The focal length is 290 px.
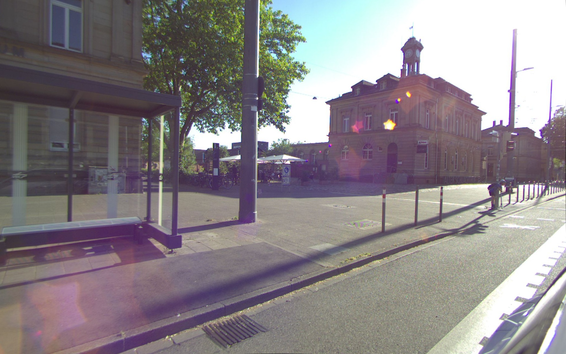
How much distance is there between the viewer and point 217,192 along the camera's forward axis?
49.8ft

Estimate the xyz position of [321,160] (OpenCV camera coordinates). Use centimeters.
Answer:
(602, -187, 4168)

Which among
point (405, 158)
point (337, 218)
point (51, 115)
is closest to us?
point (337, 218)

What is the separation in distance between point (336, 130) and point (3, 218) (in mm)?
35922

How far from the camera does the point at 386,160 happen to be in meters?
33.5

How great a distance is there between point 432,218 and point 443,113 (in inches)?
1144

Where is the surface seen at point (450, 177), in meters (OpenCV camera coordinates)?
(20.00, 0.45, 34.19)

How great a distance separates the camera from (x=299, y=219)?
8038 mm

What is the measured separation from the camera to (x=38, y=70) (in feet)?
11.6

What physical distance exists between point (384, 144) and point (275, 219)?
2878 cm

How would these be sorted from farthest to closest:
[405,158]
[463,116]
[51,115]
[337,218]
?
[463,116], [405,158], [51,115], [337,218]

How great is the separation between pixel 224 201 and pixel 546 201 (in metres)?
17.7

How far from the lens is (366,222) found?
8.09 metres

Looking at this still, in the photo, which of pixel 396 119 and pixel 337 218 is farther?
pixel 396 119

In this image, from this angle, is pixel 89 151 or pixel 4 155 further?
pixel 89 151

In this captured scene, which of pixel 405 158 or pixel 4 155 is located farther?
pixel 405 158

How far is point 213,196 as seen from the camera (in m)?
13.0

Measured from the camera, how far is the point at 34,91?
4.67 meters

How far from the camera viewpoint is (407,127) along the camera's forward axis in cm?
3154

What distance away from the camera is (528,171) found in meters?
61.0

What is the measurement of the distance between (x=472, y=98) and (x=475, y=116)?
10.4ft

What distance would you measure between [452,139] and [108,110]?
38.7 meters

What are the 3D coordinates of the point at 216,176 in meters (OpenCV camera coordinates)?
(-3.71, 0.14, 17.37)
